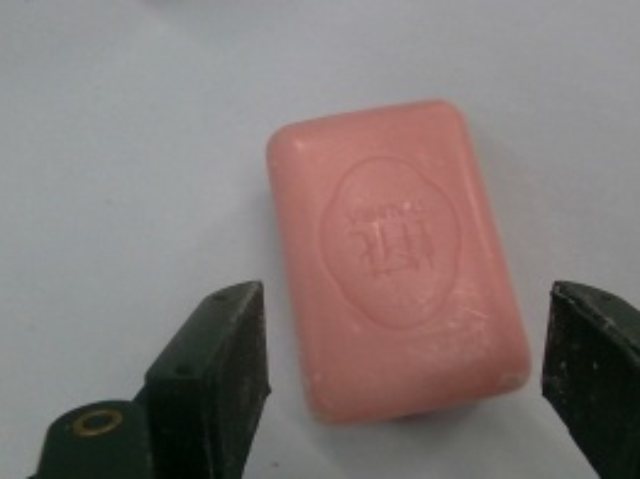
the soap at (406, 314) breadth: 4.9 cm
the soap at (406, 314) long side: 7.3 cm
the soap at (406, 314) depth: 11.8 cm
